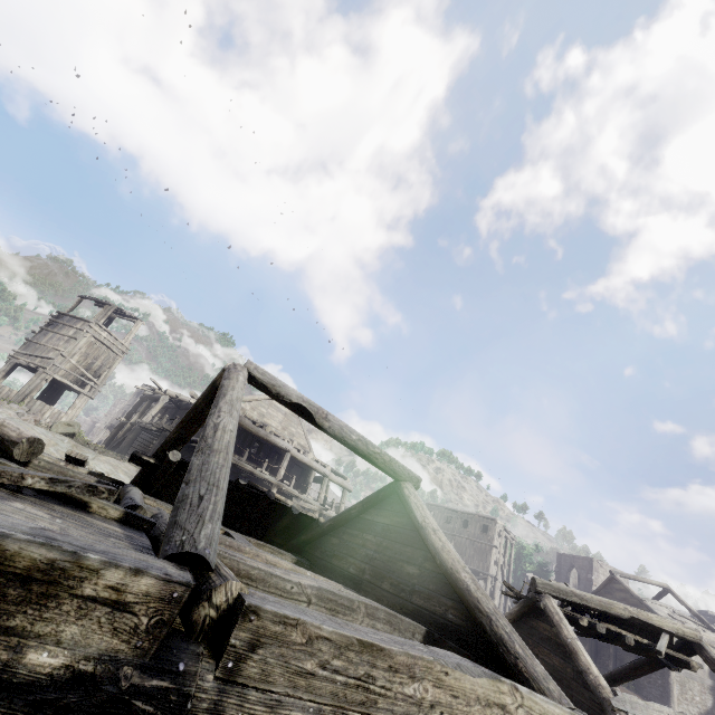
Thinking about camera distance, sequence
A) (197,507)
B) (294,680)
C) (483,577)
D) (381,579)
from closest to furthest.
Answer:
(294,680) < (197,507) < (381,579) < (483,577)

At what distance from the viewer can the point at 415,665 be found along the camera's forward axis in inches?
112

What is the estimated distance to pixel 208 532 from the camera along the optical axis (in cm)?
288

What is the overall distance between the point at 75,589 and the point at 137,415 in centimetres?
2771

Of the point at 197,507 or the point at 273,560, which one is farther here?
the point at 273,560

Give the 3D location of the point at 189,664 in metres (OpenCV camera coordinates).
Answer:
(-1.00, 1.82, 2.12)

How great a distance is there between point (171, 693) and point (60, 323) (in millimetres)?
28527

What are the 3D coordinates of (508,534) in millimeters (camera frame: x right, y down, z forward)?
(19068, 22305, 45031)

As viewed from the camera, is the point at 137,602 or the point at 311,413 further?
the point at 311,413

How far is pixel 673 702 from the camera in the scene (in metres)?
24.3

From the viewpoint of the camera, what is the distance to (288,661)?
2.38 metres

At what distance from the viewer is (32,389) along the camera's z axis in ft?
68.2

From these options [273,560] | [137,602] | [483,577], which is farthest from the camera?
[483,577]

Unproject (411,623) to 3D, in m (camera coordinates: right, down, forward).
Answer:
(0.82, 4.02, 5.40)

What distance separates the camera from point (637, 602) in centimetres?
2964

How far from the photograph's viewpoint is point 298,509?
32.1 ft

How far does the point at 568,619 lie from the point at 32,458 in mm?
14586

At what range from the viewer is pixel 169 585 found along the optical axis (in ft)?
7.06

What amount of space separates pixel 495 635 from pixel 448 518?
4550 cm

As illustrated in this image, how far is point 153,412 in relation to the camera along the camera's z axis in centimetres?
2423

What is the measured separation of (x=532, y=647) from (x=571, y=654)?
6.34ft

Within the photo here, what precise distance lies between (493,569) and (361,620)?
4148 cm
